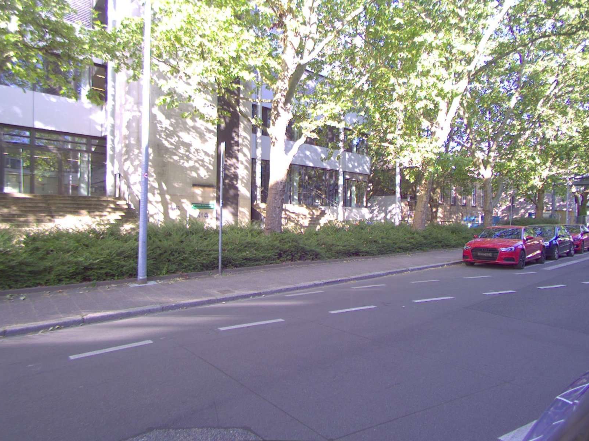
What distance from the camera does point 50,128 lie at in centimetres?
1730

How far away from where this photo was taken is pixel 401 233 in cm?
1598

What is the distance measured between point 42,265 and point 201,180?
1115 cm

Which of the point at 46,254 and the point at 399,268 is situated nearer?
the point at 46,254

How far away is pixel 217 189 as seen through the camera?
18329 mm

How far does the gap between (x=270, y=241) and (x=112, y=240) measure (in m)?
4.28

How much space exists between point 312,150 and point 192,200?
14.6 m

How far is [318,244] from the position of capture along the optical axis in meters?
12.6

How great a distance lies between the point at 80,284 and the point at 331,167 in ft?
85.6

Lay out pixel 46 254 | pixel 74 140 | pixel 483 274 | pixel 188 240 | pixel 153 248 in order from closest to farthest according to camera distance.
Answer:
pixel 46 254 < pixel 153 248 < pixel 188 240 < pixel 483 274 < pixel 74 140

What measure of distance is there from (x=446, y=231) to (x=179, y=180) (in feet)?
42.4

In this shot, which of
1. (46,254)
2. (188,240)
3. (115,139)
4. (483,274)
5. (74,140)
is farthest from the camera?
(74,140)

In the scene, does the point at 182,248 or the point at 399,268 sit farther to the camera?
the point at 399,268

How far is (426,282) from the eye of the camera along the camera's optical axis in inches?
363

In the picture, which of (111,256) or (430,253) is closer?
(111,256)

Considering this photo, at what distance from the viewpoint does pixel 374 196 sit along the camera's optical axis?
149ft

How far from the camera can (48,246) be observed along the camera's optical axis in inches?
291

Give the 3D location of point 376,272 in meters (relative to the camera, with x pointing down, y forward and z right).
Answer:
(1.41, 10.50, 2.30)

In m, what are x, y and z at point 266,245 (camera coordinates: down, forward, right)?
(0.70, 10.64, -0.82)

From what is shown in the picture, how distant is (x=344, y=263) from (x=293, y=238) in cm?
186

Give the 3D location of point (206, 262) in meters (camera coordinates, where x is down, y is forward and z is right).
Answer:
(1.01, 9.07, -2.21)

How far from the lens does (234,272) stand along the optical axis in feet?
30.8

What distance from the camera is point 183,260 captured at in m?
8.87
